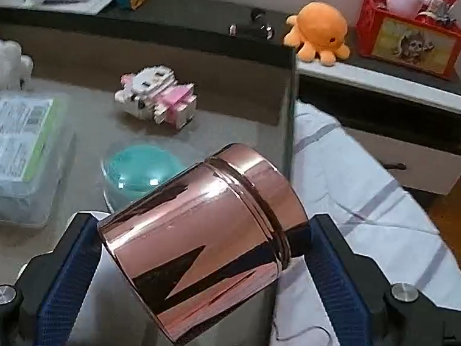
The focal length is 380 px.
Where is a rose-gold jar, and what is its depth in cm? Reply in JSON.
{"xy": [206, 239], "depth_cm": 9.2}
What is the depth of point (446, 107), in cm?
88.6
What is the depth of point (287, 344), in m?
0.15
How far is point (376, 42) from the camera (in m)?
1.01
